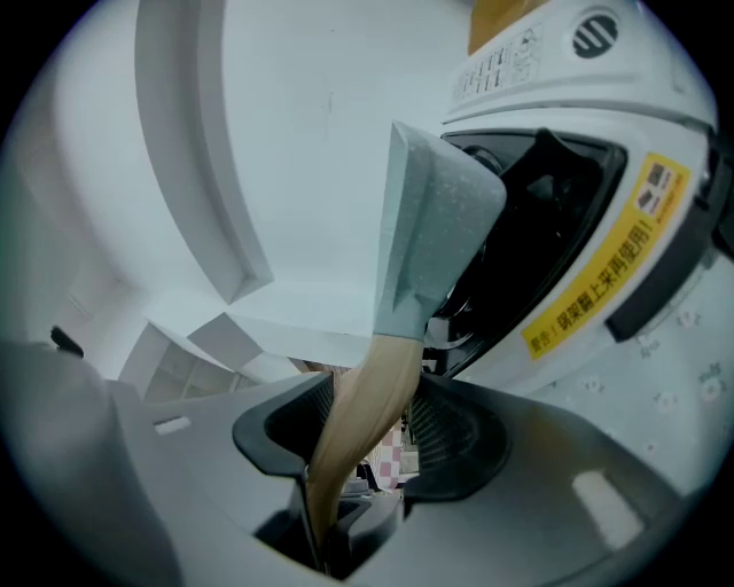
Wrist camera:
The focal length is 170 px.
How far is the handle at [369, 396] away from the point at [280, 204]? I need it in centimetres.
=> 53.0 cm.
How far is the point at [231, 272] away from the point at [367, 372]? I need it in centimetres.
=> 74.4 cm.
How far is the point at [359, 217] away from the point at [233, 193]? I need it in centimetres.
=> 39.8 cm.
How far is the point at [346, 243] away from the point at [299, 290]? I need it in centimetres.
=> 28.9 cm.
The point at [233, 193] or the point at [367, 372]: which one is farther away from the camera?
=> The point at [233, 193].
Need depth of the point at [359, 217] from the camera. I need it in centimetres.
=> 45.3 cm.
